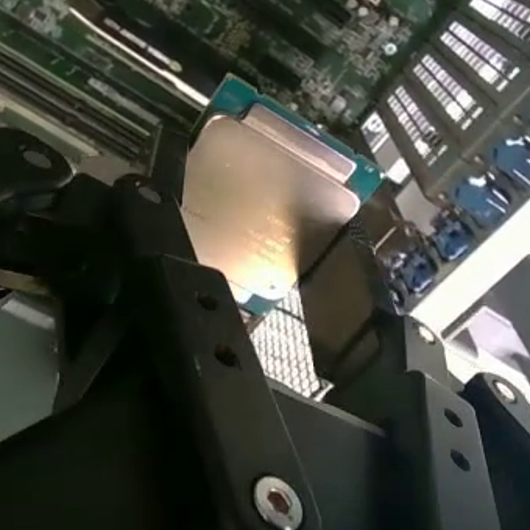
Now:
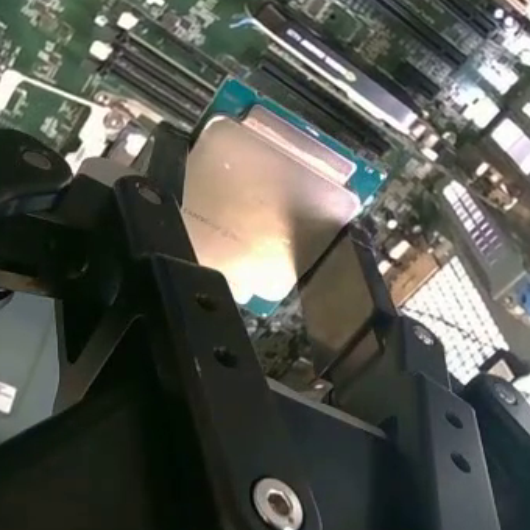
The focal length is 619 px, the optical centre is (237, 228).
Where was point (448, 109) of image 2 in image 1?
[317, 101]
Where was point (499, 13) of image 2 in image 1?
[352, 3]
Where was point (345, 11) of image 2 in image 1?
[200, 2]
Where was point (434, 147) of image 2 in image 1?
hidden
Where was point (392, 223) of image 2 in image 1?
hidden
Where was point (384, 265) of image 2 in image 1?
hidden
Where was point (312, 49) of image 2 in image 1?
[133, 39]
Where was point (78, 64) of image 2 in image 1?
out of view
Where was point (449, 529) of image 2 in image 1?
on the gripper
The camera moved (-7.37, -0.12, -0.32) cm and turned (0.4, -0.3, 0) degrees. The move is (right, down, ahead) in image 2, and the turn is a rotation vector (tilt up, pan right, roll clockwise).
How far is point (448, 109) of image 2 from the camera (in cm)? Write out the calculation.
Same point in image 1: (317, 101)
Lens distortion: small
With the camera's turn undone = (317, 101) rotated by (-0.4, 0.3, 0) degrees = (320, 105)
Disparity in x = 320 - 448 = -128 px
Pixels from centre = 320 - 237 = 83 px
Depth = (focal length * move right - pixels from centre * move ahead) / disparity = (619 * (-7.37) - 83 * (-0.32)) / (-128) = (-4562.03 - (-26.56)) / (-128) = -4535.47 / (-128) = 35.4 cm
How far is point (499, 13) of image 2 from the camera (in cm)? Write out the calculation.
Same point in image 1: (352, 3)
Lens distortion: small
With the camera's turn undone = (352, 3) rotated by (-0.4, 0.3, 0) degrees = (355, 8)
Disparity in x = 355 - 499 = -144 px
Pixels from centre = 355 - 237 = 118 px
Depth = (focal length * move right - pixels from centre * move ahead) / disparity = (619 * (-7.37) - 118 * (-0.32)) / (-144) = (-4562.03 - (-37.76)) / (-144) = -4524.27 / (-144) = 31.4 cm
